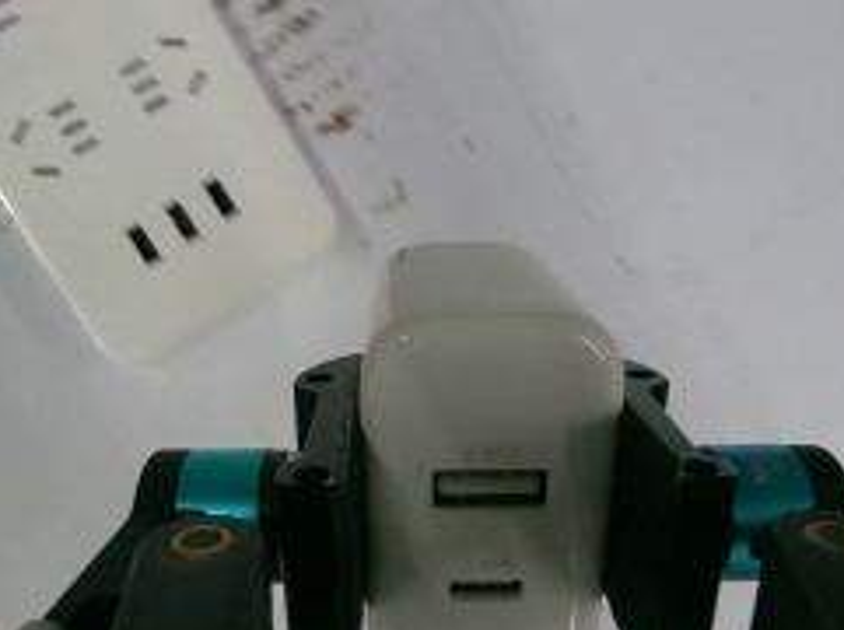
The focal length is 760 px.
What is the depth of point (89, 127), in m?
0.231
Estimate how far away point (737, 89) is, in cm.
28.3
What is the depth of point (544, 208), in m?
0.278
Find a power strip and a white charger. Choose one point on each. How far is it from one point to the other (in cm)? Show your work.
Power strip: at (117, 124), depth ≈ 23.2 cm
White charger: at (488, 393), depth ≈ 9.1 cm
Gap in the image plane ≈ 13.0 cm
Depth gap = 23.2 - 9.1 = 14.1 cm
Straight-line distance = √(gap in the image plane² + depth gap²) = √(13.0² + 14.1²) = 19.2 cm
